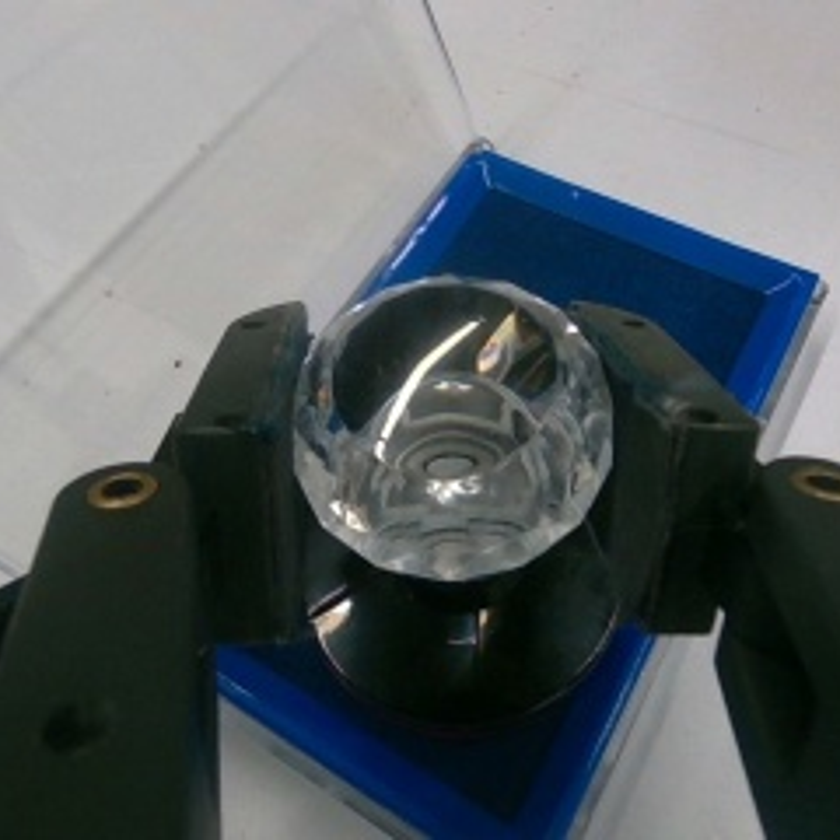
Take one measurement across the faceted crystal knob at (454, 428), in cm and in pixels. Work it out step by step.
Real size ≈ 3.6 cm
Endpoints: (295, 428), (610, 428)
Size in pixels = 610 - 295 = 315 px
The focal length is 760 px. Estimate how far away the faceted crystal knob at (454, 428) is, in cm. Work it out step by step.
Depth = focal length · real size / size in pixels = 760 · 3.6 / 315 = 8.7 cm
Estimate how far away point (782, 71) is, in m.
0.214
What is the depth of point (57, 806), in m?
0.045
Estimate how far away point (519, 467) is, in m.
0.083
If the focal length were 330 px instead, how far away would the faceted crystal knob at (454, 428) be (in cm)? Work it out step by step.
Depth = focal length · real size / size in pixels = 330 · 3.6 / 315 = 3.8 cm
